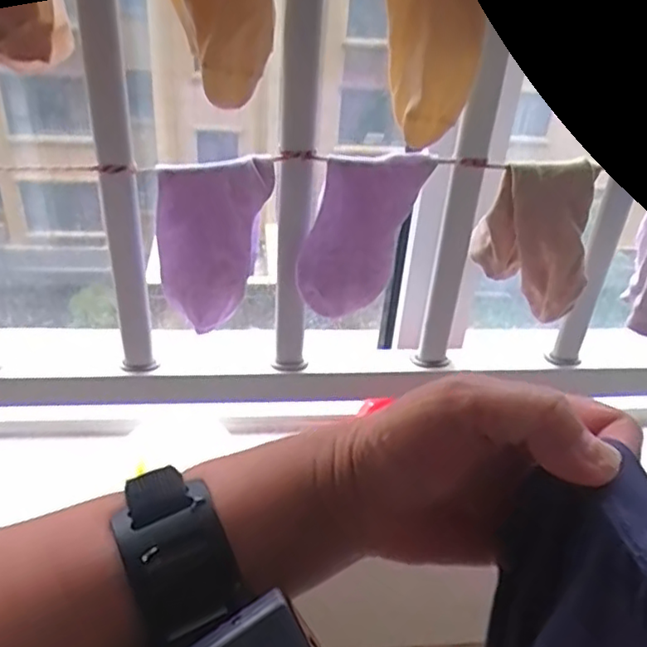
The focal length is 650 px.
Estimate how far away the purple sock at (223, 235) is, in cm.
46.7
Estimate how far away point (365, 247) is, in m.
0.466
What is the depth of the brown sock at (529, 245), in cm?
49.6
